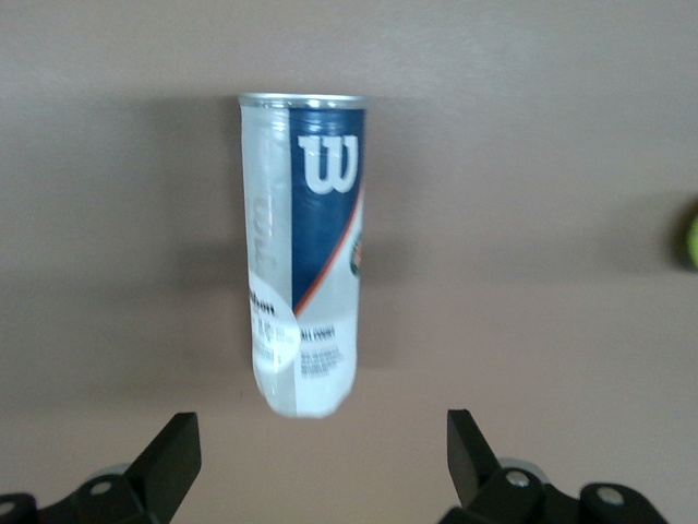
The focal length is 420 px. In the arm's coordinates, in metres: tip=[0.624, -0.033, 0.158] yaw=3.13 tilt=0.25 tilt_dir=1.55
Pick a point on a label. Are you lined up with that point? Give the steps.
Label: pixel (327, 209)
Where the gripper would land: (332, 307)
Offset right in the picture ≈ -0.001 m
Offset up in the picture ≈ 0.060 m
Picture right, in the arm's axes = (cos(yaw), sin(yaw)) = (cos(3.13), sin(3.13)) = (-1.000, 0.012)
Picture up, in the arm's axes = (-sin(yaw), cos(yaw)) = (-0.012, -1.000)
Move = offset right × picture right + offset up × picture up = -0.001 × (-1.000, 0.012) + 0.060 × (-0.012, -1.000) = (0.000, -0.060) m
New position = tip + move = (0.624, -0.033) + (0.000, -0.060) = (0.624, -0.093) m
Length of the move = √(0.000² + (-0.060)²) = 0.060 m
Lined up (within 0.02 m)? 0.060 ≥ 0.02, so no
